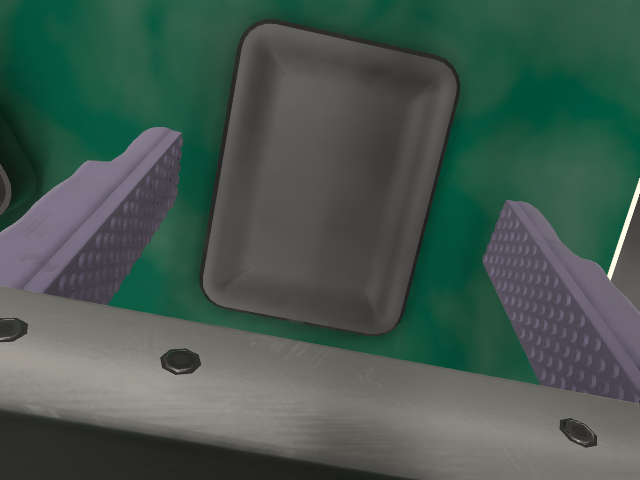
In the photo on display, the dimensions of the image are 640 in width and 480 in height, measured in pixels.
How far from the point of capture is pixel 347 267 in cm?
23.6

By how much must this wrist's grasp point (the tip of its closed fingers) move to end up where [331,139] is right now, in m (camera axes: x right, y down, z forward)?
(-0.002, -0.027, 0.039)

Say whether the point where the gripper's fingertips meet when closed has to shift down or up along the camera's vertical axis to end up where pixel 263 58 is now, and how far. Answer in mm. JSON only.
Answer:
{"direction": "up", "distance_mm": 56}

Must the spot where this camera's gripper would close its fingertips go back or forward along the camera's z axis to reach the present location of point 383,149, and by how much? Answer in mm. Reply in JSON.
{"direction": "forward", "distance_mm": 40}

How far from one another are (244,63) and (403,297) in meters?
0.114

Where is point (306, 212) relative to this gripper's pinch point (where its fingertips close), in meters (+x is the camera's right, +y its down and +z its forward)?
(-0.012, 0.002, 0.045)

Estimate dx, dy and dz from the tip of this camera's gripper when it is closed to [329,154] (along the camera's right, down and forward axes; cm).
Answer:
(-0.3, -2.1, 4.0)

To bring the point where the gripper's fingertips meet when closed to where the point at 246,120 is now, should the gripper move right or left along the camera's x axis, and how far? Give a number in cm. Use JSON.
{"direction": "left", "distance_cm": 3.5}

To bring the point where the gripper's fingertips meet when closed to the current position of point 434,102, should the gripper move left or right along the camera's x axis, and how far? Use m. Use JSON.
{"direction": "right", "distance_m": 0.038}

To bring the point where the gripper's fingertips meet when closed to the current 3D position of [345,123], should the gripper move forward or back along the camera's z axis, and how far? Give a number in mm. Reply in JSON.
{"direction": "forward", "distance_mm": 38}

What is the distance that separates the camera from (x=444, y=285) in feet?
0.806

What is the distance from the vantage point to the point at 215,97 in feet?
0.742

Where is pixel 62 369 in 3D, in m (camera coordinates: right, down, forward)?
(-0.029, 0.014, 0.063)

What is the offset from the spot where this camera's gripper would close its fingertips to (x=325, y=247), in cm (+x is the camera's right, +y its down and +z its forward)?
(-0.4, 1.6, 4.9)

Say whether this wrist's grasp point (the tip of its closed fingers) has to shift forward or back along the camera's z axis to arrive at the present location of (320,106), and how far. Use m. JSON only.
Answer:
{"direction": "forward", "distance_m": 0.036}

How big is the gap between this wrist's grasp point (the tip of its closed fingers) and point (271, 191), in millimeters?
51

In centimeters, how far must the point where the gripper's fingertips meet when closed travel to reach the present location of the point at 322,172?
4.4

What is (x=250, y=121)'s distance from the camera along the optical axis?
221 mm

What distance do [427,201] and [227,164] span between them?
81mm

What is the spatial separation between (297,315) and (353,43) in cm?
11.1
